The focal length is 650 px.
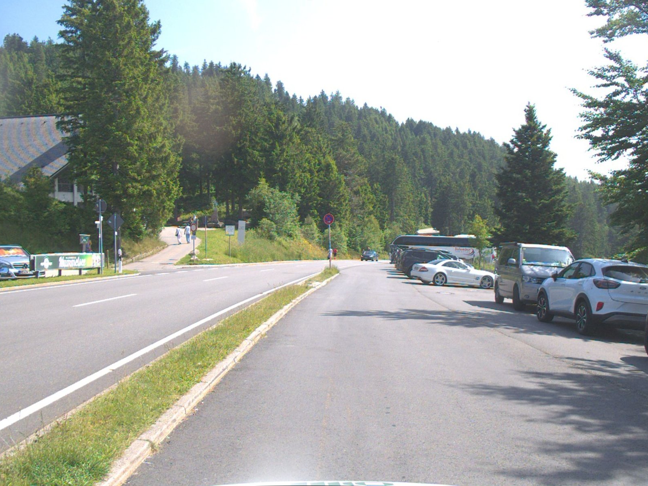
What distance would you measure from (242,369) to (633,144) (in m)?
13.7

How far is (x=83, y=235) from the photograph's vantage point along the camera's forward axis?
46.1m

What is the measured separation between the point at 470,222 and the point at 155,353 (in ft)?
153

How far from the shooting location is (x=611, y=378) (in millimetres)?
7983

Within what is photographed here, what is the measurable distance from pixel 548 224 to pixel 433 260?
14012 millimetres

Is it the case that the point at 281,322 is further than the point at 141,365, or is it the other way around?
the point at 281,322

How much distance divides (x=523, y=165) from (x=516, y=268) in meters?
27.1

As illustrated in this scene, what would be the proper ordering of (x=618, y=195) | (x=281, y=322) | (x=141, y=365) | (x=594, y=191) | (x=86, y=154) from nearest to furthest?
(x=141, y=365), (x=281, y=322), (x=618, y=195), (x=594, y=191), (x=86, y=154)

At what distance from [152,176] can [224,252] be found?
13.0 meters

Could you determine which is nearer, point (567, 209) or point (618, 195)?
point (618, 195)

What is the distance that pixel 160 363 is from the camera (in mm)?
7440

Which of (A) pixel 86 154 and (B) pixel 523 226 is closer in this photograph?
(B) pixel 523 226

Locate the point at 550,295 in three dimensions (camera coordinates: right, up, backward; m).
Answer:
(5.34, -1.18, -15.60)

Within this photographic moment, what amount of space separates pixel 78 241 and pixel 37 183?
18.0 feet

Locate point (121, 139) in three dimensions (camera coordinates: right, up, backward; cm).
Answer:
(-1410, 682, -4507)

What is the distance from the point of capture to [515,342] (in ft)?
35.5

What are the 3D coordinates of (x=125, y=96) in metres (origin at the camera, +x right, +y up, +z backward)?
(-16.92, 11.86, -55.22)

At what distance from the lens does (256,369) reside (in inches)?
313

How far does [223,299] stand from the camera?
701 inches

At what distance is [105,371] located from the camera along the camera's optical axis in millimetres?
7585

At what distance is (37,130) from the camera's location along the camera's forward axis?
75.2m

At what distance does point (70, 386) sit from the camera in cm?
687

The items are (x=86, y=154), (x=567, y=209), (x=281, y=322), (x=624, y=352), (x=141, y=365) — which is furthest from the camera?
(x=86, y=154)
